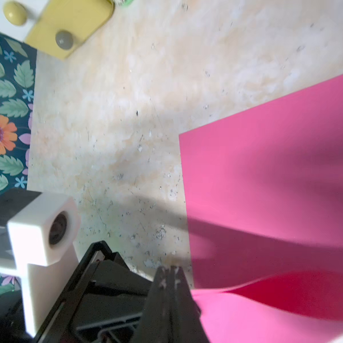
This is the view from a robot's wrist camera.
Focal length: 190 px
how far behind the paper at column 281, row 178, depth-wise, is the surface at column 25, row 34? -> 17.3 centimeters.
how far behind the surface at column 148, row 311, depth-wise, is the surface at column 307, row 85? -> 7.0 centimeters.
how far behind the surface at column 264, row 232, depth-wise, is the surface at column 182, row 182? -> 5.0 centimeters.
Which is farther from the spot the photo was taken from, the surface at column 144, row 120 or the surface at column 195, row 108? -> The surface at column 144, row 120.
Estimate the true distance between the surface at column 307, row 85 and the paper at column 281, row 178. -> 6.4 centimeters.
